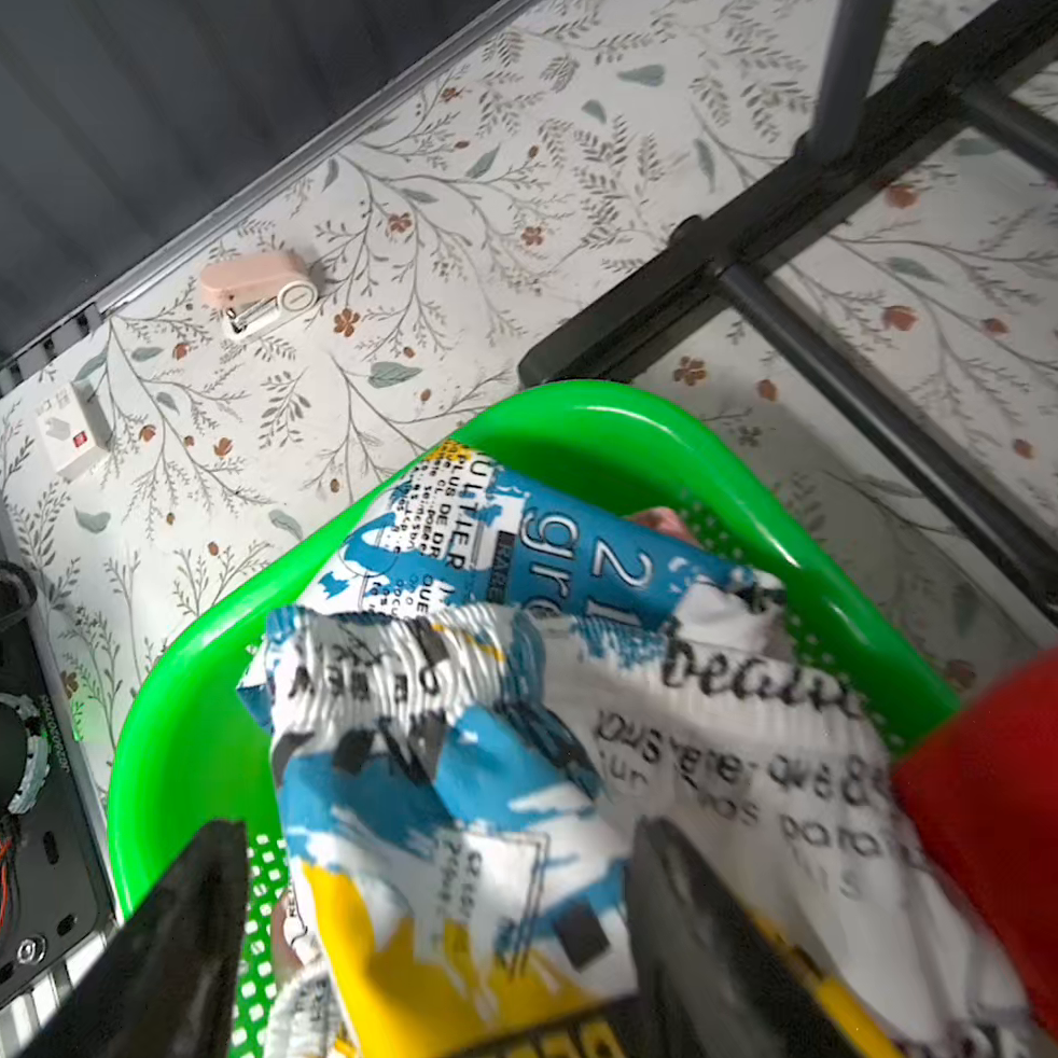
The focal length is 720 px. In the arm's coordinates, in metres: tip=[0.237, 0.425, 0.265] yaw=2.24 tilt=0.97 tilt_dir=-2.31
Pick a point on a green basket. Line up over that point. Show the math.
Green basket: at (588, 436)
Where the gripper would land: (517, 863)
Gap right in the picture ≈ 0.020 m
Gap up in the picture ≈ 0.141 m
Picture right, in the arm's axes = (cos(yaw), sin(yaw)) = (cos(2.24), sin(2.24)) = (-0.620, 0.784)
Picture up, in the arm's axes = (-sin(yaw), cos(yaw)) = (-0.784, -0.620)
Move = gap right × picture right + gap up × picture up = 0.020 × (-0.620, 0.784) + 0.141 × (-0.784, -0.620) = (-0.123, -0.072) m
Target = tip + move = (0.237, 0.425) + (-0.123, -0.072) = (0.114, 0.353) m
Length of the move = √((-0.123)² + (-0.072)²) = 0.143 m
Lined up before moving (within 0.02 m)? 0.143 ≥ 0.02, so no
